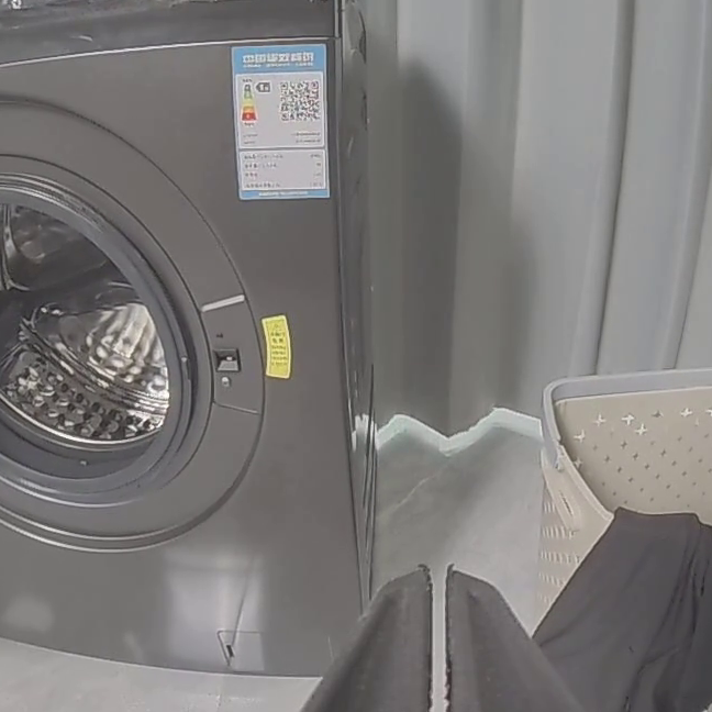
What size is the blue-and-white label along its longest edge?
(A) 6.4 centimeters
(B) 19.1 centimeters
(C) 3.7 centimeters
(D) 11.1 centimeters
(D) 11.1 centimeters
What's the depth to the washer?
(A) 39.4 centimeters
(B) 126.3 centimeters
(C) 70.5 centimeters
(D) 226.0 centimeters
(A) 39.4 centimeters
